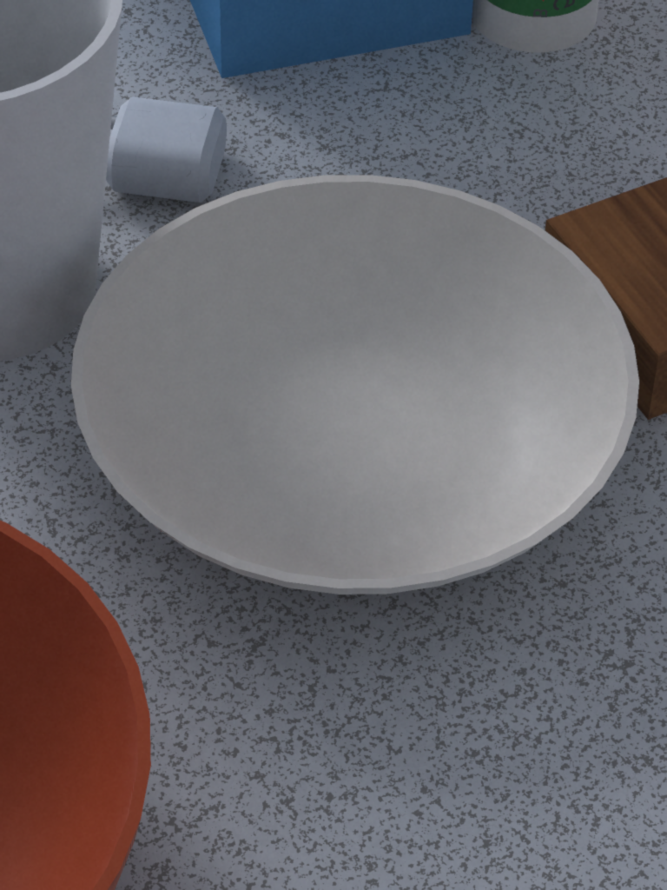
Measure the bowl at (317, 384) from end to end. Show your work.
Real size ≈ 15.6 cm
Endpoints: (71, 384), (638, 384)
Size in pixels = 638 - 71 = 567 px
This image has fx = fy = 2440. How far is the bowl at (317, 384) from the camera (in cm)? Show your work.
Depth = focal length * real size / size in pixels = 2440 * 15.6 / 567 = 67.1 cm
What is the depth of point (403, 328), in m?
0.724
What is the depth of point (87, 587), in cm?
60.2
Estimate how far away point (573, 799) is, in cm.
62.2
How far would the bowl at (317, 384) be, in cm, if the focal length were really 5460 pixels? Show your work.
Depth = focal length * real size / size in pixels = 5460 * 15.6 / 567 = 150.2 cm
